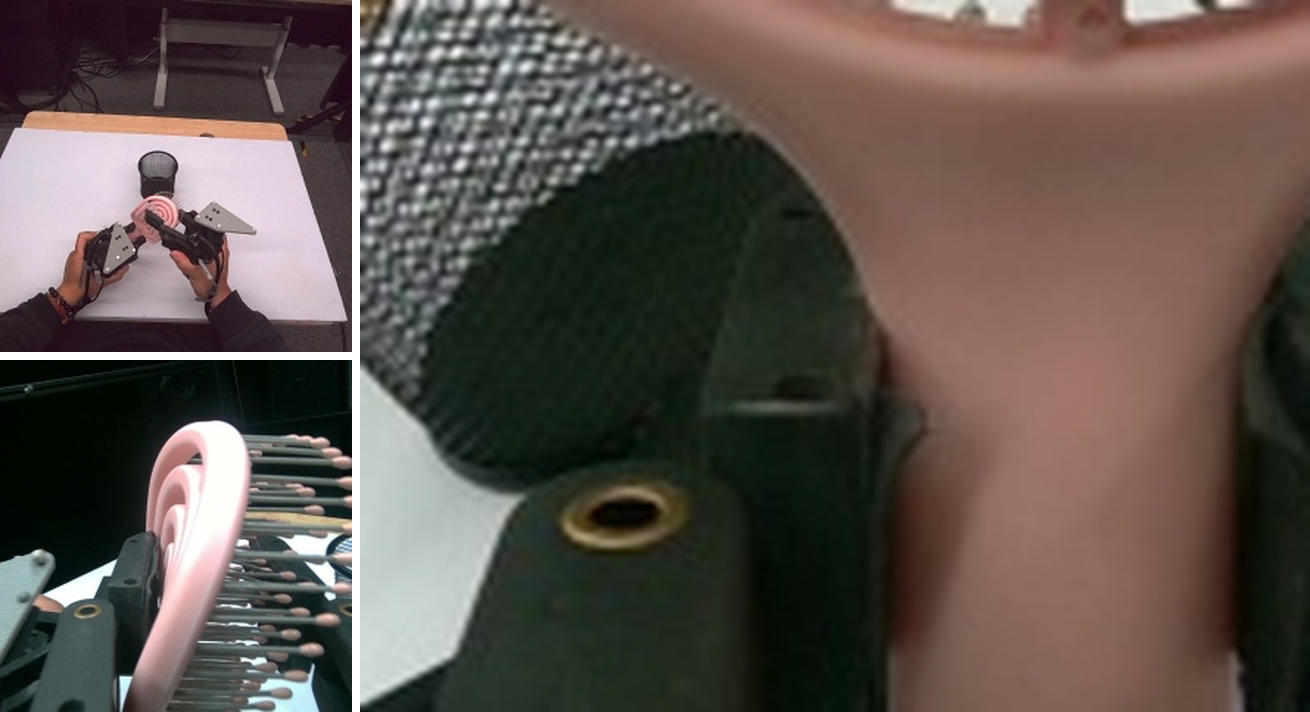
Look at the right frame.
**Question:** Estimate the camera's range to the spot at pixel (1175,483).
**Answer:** 0.088 meters

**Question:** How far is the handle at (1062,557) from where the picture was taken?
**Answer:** 0.088 meters

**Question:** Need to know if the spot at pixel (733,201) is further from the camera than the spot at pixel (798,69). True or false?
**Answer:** true

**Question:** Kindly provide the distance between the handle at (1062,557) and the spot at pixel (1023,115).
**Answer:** 0.028 meters

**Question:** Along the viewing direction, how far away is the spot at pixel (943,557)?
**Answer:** 0.091 meters

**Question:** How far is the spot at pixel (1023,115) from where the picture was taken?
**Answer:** 0.078 meters

